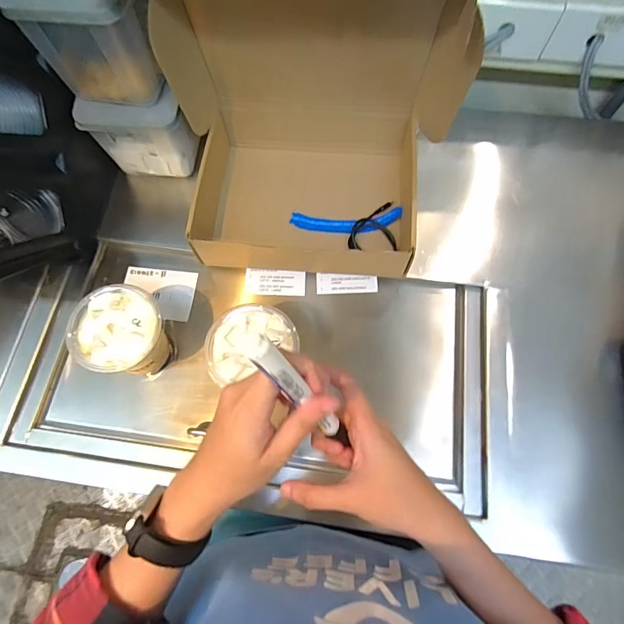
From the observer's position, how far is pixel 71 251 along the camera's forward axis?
519 millimetres

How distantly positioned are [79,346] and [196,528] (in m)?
0.253

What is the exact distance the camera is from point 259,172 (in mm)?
607

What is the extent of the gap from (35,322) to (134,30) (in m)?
0.362

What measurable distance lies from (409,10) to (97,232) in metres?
0.466

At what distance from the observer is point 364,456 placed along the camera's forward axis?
0.902ft

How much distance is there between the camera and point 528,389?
0.705 m

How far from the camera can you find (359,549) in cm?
32.6

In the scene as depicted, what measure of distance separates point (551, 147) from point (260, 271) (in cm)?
59.2

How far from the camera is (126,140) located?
0.531 m

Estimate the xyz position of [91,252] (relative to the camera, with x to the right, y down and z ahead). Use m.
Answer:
(-0.302, -0.082, 0.558)

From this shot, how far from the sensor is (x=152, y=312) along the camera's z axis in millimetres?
427

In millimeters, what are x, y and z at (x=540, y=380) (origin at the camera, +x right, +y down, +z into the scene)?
(386, 115, 687)

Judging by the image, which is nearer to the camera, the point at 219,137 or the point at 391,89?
the point at 391,89

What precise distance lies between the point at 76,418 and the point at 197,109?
40.5cm

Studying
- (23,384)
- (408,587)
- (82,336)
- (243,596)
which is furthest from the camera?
(23,384)

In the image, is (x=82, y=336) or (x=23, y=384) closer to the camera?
(x=82, y=336)

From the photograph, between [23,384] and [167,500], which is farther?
[23,384]

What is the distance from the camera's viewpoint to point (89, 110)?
490mm

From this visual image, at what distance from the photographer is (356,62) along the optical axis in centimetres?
45.8

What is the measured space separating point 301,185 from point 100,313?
348 mm

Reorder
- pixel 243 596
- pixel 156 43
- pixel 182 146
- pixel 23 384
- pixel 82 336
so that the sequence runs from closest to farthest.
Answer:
1. pixel 243 596
2. pixel 156 43
3. pixel 82 336
4. pixel 23 384
5. pixel 182 146

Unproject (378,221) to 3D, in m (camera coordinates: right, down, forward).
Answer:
(0.089, -0.122, 0.546)
